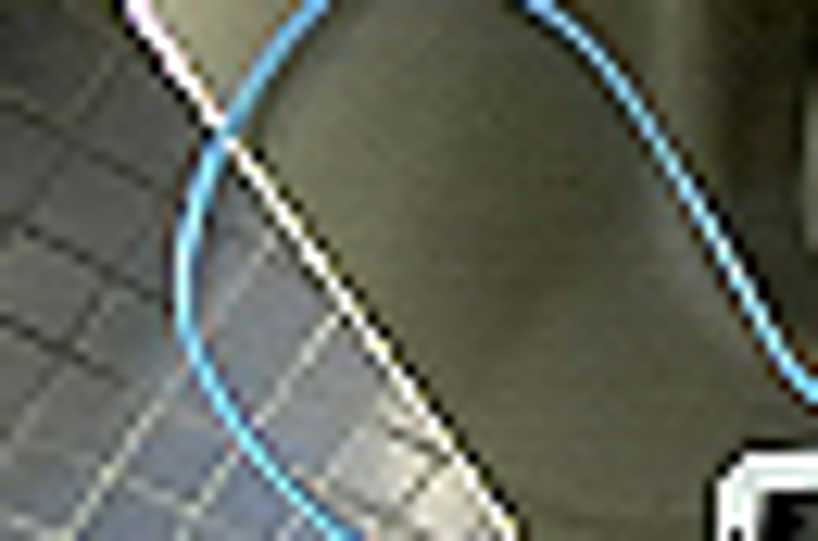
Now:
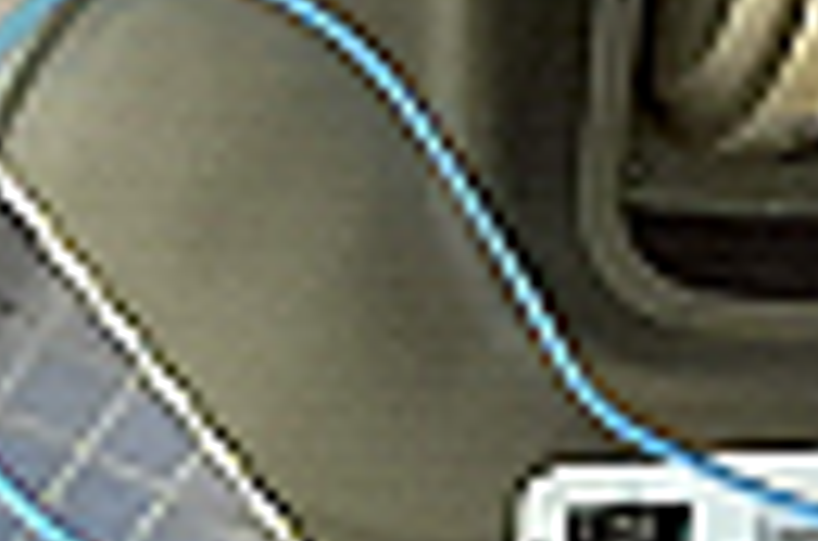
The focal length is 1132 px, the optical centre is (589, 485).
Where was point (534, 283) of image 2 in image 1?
[749, 270]
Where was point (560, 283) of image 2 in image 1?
[773, 270]
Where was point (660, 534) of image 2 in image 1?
out of view
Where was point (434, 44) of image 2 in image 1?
[660, 38]
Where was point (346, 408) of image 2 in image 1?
[561, 395]
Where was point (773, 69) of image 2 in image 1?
out of view
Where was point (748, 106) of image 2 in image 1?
out of view
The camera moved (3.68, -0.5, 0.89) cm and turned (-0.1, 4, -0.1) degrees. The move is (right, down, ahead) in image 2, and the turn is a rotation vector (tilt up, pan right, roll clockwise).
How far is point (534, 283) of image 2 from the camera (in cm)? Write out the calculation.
Same point in image 1: (749, 270)
Lens distortion: small
Corrected for the turn = (749, 270) rotated by (0.1, -4, 0.1) degrees = (669, 270)
Disparity in x = 669 − 534 = 135 px
Pixels from centre = 669 − 589 = 80 px
Depth = (focal length × move right − pixels from centre × move ahead) ÷ disparity = (1132 × 3.68 − 80 × 0.89) ÷ 135 = (4165.76 − 71.2) ÷ 135 = 4094.56 ÷ 135 = 30.3 cm
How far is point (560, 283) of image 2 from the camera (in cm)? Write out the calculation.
Same point in image 1: (773, 270)
Lens distortion: small
Corrected for the turn = (773, 270) rotated by (0.1, -4, 0.1) degrees = (693, 270)
Disparity in x = 693 − 560 = 133 px
Pixels from centre = 693 − 589 = 104 px
Depth = (focal length × move right − pixels from centre × move ahead) ÷ disparity = (1132 × 3.68 − 104 × 0.89) ÷ 133 = (4165.76 − 92.56) ÷ 133 = 4073.2 ÷ 133 = 30.6 cm
